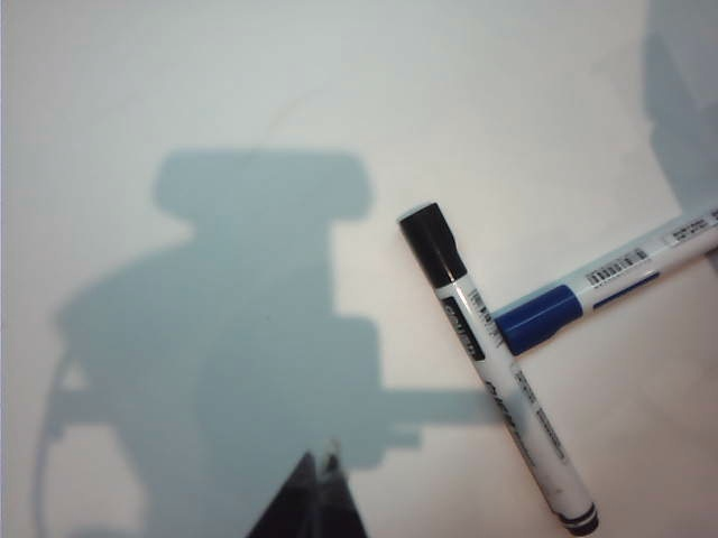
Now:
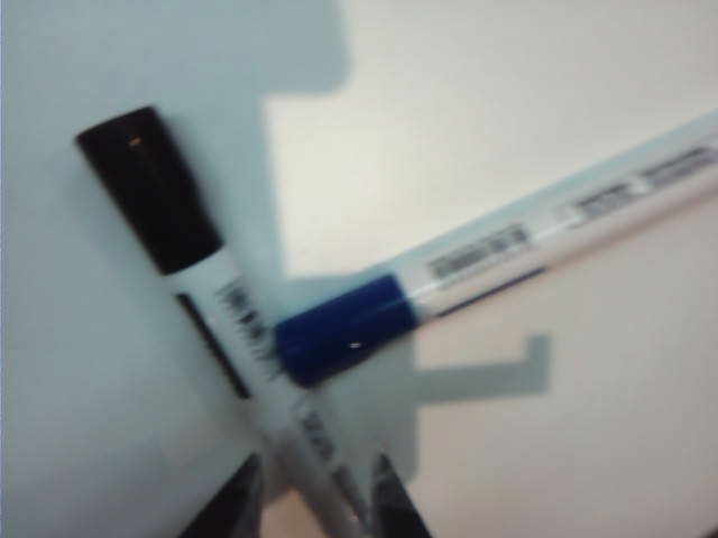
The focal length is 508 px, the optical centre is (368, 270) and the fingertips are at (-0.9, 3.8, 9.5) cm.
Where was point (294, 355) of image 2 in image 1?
[510, 332]
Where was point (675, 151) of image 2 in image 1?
out of view
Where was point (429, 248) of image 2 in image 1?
[583, 269]
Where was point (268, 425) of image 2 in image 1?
[495, 376]
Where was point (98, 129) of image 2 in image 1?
[411, 216]
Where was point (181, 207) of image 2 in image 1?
[447, 252]
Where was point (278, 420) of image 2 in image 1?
[501, 373]
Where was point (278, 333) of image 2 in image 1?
[497, 322]
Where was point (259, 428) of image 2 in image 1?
[489, 378]
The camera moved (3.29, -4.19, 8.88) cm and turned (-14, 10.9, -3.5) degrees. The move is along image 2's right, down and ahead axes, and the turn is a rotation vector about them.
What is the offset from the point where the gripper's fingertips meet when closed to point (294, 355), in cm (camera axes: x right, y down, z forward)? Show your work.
Same point in image 1: (510, 332)
Lens distortion: small
With the camera's turn undone = (510, 332) rotated by (14, -10.9, 3.5) degrees = (409, 212)
Disparity in y = 212 - 355 = -143 px
Pixels from centre = 212 - 270 = -58 px
Depth = (focal length · move down - pixels from centre · move ahead) / disparity = (508 · (-4.19) - (-58) · 8.88) / (-143) = (-2128.52 - (-515.04)) / (-143) = -1613.48 / (-143) = 11.3 cm
Right of the camera = (x - centre x) · depth / focal length = (294 - 368) · 11.3 / 508 = -1.6 cm
Down from the camera = (y - centre y) · depth / focal length = (355 - 270) · 11.3 / 508 = 1.9 cm
Offset = (right, down, depth) - fingertips = (-1.6, 1.9, 11.3) - (-0.9, 3.8, 9.5) = (-0.7, -1.9, 1.8) cm
If I closed now, would that point be between the fingertips? no
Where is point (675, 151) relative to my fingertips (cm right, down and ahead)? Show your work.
Same point in image 1: out of view, so can't triangulate
Depth ≈ 11.9 cm
Right of the camera = (x - centre x) · depth / focal length = (675 - 368) · 11.9 / 508 = 7.2 cm
Down from the camera = (y - centre y) · depth / focal length = (151 - 270) · 11.9 / 508 = -2.8 cm
Offset = (right, down, depth) - fingertips = (7.2, -2.8, 11.9) - (-0.9, 3.8, 9.5) = (8.1, -6.6, 2.4) cm
If I closed now, would that point be between the fingertips? no
